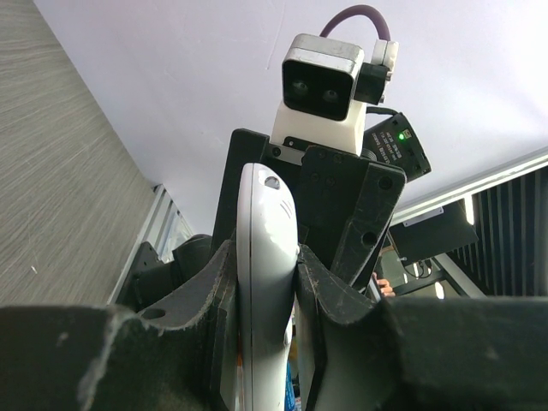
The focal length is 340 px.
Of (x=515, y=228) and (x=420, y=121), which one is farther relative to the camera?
(x=515, y=228)

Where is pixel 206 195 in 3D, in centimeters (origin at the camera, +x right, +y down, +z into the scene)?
(-15.2, -2.6, 75.4)

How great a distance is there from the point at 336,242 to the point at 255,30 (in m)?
0.528

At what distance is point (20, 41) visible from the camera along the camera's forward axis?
0.439 m

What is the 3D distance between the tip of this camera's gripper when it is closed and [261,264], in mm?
49

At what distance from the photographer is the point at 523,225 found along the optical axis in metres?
2.871

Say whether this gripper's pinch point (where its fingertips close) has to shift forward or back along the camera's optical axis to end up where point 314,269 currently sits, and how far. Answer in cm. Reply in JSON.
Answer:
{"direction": "back", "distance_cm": 4.2}

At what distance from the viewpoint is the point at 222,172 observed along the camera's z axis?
0.732 m

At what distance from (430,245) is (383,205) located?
86.8 centimetres

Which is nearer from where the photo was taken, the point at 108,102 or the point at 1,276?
the point at 1,276

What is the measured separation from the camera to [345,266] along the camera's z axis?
180mm

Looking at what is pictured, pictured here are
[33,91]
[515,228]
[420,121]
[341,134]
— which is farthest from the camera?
[515,228]

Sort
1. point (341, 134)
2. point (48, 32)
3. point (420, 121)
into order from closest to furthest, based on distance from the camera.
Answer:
point (341, 134), point (48, 32), point (420, 121)

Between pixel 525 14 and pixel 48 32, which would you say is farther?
pixel 525 14

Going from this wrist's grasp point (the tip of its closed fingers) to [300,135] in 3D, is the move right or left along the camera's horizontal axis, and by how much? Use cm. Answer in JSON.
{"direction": "right", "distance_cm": 2.0}

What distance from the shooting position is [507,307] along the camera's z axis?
34 millimetres

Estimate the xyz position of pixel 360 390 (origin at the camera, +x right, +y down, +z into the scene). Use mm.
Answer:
(12, 26, 48)

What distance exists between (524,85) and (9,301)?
927mm

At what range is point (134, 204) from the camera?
1.882 ft

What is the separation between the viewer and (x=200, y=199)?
2.481ft

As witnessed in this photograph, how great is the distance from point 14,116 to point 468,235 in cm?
100.0

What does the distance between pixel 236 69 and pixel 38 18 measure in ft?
1.029

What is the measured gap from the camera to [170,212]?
71.6 cm

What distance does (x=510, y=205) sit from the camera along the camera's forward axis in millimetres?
2995

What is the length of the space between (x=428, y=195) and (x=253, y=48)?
53.8 centimetres

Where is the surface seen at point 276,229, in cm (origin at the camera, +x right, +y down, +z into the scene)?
(0.0, 0.7, 10.1)

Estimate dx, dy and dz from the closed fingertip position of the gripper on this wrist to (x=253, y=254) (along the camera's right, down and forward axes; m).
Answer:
(-0.003, -0.004, -0.050)
